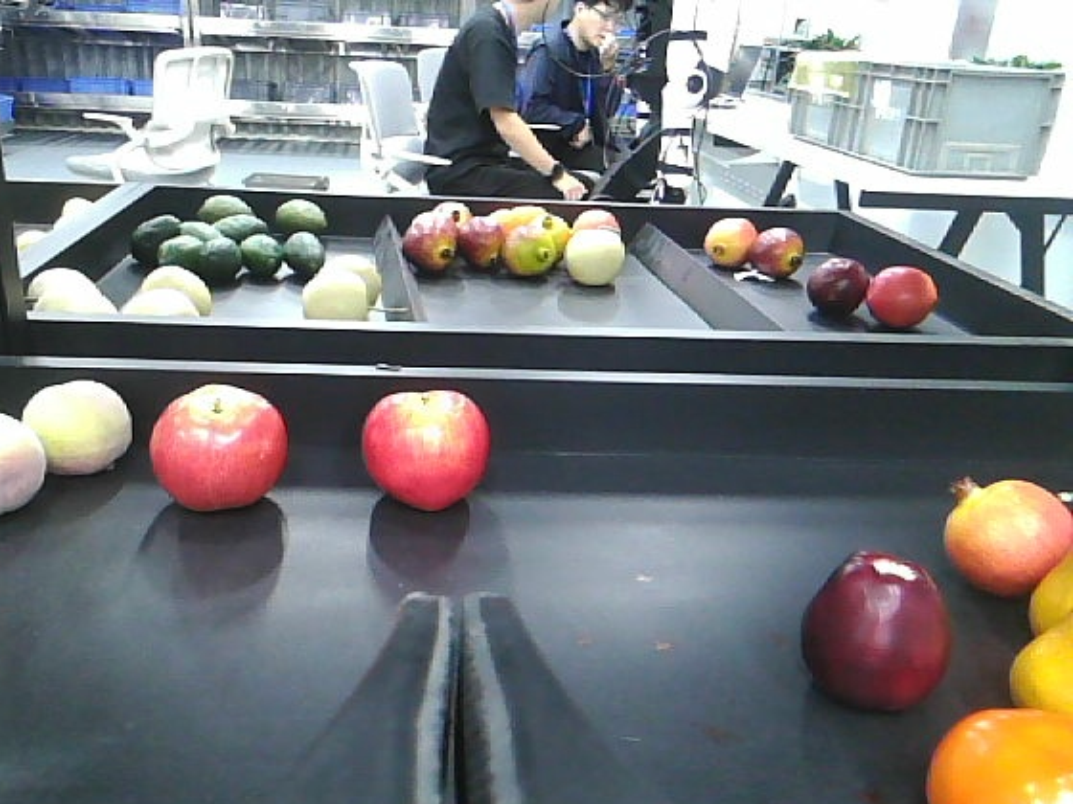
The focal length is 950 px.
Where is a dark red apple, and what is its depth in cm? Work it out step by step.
Location: (874, 632)
Endpoints: (875, 552), (875, 711)
Apparent size = 711 - 552 = 159 px
Physical size: about 8.6 cm
Depth = focal length * physical size / apparent size = 950 * 8.6 / 159 = 51.4 cm
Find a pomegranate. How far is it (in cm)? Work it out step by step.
Location: (1004, 535)
Endpoints: (1005, 596), (1010, 479)
Apparent size = sqrt((1010 - 1005)^2 + (596 - 479)^2) = 117 px
Physical size: about 7.9 cm
Depth = focal length * physical size / apparent size = 950 * 7.9 / 117 = 64.1 cm
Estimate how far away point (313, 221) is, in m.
1.511
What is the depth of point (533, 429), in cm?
84.6
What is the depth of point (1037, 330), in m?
1.067
